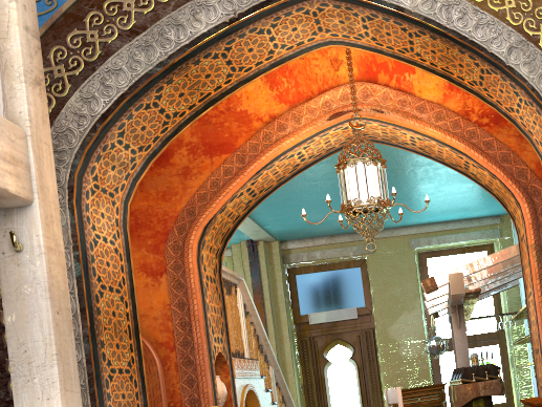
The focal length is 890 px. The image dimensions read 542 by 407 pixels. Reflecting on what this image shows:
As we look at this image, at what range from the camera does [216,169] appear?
10582 millimetres

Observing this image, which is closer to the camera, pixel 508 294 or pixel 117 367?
pixel 117 367

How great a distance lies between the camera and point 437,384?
16.6m

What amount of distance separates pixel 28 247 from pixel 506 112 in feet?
14.2

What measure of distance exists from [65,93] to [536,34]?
346 cm

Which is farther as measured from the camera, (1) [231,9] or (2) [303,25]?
(2) [303,25]

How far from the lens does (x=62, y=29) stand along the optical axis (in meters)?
7.61

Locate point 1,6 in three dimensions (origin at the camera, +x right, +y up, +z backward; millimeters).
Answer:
(-1254, 930, -5314)

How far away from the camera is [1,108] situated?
16.4 feet

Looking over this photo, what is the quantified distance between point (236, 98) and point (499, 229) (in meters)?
8.59

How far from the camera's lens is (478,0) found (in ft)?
23.4

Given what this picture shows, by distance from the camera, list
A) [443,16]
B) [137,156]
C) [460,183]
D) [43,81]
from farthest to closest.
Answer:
[460,183], [137,156], [443,16], [43,81]

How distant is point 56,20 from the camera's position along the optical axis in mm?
7606

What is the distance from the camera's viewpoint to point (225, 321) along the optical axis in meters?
11.3

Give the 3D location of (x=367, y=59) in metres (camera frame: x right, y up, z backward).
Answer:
(0.99, 1.56, -10.22)

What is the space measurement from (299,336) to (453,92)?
29.0 ft

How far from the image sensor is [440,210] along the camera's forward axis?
16552mm

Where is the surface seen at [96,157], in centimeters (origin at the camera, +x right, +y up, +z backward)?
(-123, 31, -763)

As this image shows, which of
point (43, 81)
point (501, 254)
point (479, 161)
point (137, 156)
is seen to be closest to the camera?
point (43, 81)

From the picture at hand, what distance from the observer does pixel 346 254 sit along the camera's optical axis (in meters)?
18.0

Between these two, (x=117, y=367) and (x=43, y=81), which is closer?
(x=43, y=81)

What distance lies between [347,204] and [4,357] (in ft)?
10.8

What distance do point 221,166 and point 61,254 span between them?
5.39 m
